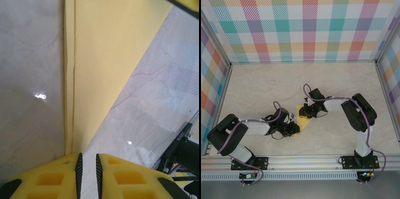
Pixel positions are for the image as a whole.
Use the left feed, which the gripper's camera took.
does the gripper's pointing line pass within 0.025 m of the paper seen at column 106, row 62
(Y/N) N
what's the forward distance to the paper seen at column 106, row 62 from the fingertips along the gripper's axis 1.6 cm
